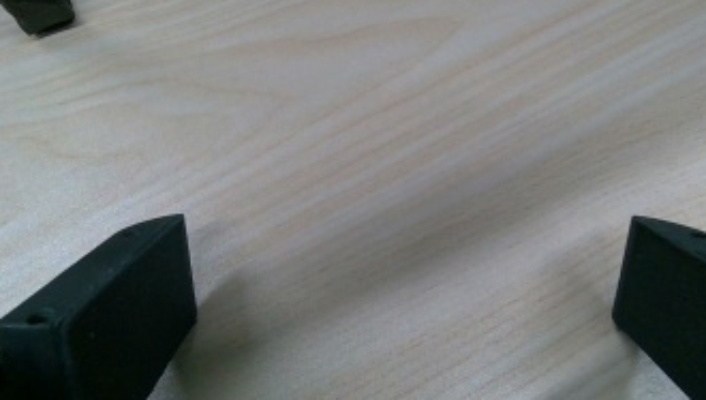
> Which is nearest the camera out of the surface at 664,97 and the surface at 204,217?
surface at 204,217
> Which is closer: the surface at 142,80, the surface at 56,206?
surface at 56,206
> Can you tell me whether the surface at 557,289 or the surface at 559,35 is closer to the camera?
surface at 557,289
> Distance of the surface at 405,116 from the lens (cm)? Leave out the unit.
17.3
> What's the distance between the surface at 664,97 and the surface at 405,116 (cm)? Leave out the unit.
10.2
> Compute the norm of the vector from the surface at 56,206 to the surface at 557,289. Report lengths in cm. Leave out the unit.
16.4
